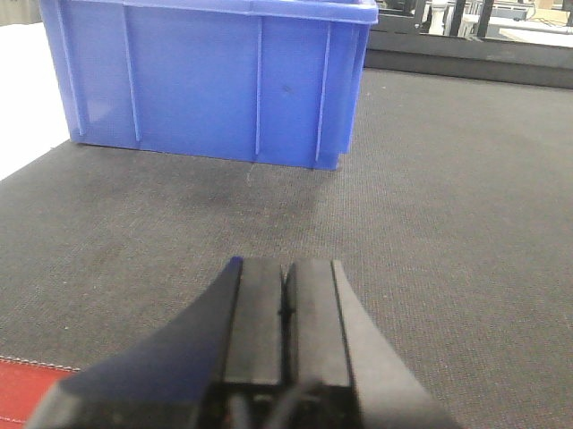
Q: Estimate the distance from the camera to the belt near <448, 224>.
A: 411 mm
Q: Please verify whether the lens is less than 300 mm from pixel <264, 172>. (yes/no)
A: no
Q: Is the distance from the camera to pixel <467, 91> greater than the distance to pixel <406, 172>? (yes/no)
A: yes
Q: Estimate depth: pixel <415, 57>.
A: 1015 mm
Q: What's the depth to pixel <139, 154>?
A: 501 mm
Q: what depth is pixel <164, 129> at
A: 490 mm
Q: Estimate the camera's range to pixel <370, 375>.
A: 72 mm
